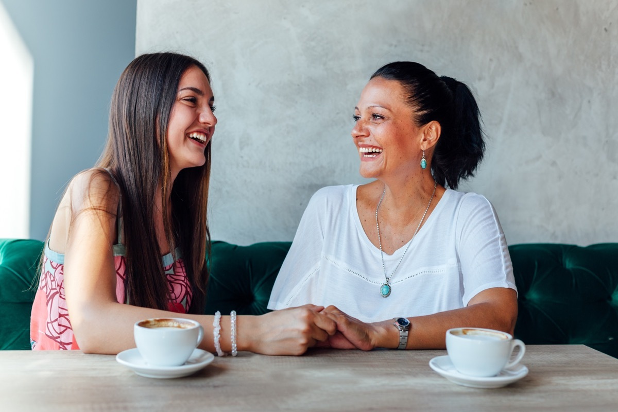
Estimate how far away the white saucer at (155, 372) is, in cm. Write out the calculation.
Edge pixels: (115, 359), (213, 360)
Actual size ≈ 15.3 cm
Apparent size = √((213 - 115)² + (360 - 359)²) = 98 px
Focal length ≈ 580 px
Depth = focal length · actual size / apparent size = 580 · 15.3 / 98 = 90.6 cm
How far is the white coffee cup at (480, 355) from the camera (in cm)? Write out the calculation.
Edge pixels: (446, 348), (525, 353)
Actual size ≈ 12.3 cm
Apparent size = √((525 - 446)² + (353 - 348)²) = 79 px
Depth = focal length · actual size / apparent size = 580 · 12.3 / 79 = 90.3 cm
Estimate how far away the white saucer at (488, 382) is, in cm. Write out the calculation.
Edge pixels: (428, 362), (527, 374)
Actual size ≈ 15.6 cm
Apparent size = √((527 - 428)² + (374 - 362)²) = 100 px
Depth = focal length · actual size / apparent size = 580 · 15.6 / 100 = 90.5 cm
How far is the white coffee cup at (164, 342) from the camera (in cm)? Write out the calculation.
Edge pixels: (133, 336), (203, 336)
Actual size ≈ 10.7 cm
Apparent size = 203 - 133 = 70 px
Depth = focal length · actual size / apparent size = 580 · 10.7 / 70 = 88.7 cm
